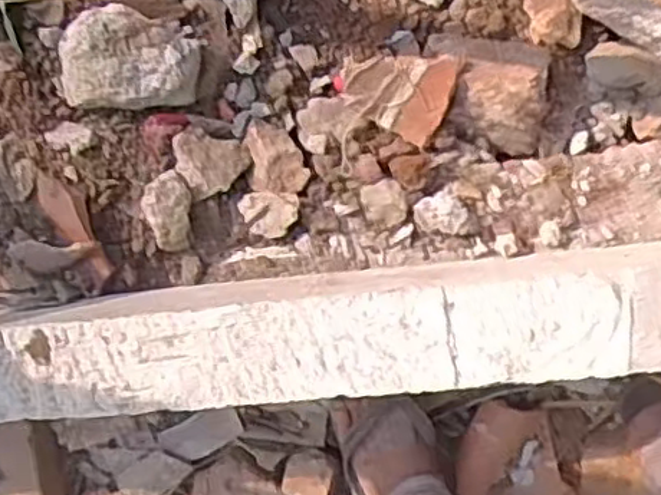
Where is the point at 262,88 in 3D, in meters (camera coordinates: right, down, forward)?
(-0.059, -0.138, 0.740)

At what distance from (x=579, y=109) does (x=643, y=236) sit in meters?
0.13

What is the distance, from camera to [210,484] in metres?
0.95

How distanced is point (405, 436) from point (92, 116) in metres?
0.45

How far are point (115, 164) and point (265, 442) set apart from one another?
0.39 m

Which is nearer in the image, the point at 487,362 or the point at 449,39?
the point at 487,362

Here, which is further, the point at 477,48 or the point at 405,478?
the point at 405,478

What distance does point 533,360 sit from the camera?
1.967 ft

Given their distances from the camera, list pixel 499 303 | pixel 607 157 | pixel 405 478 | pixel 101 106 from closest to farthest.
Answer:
1. pixel 499 303
2. pixel 101 106
3. pixel 607 157
4. pixel 405 478

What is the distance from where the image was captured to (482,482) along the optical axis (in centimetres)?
94.5

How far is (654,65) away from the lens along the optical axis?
29.28 inches

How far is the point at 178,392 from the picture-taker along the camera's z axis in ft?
1.99

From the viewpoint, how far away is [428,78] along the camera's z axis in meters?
0.72

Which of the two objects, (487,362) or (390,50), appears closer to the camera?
(487,362)

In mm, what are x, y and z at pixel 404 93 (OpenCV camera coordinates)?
(62, -130, 723)

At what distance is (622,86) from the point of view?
0.76 meters

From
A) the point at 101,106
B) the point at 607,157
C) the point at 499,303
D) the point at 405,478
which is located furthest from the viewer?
the point at 405,478

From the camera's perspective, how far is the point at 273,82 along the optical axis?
2.435ft

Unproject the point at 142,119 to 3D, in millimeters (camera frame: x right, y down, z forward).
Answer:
(-156, -107, 712)

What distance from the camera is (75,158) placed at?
70.3 centimetres

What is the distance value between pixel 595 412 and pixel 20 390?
62.3 centimetres

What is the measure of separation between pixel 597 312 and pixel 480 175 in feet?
0.67

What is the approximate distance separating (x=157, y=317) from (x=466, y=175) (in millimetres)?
311
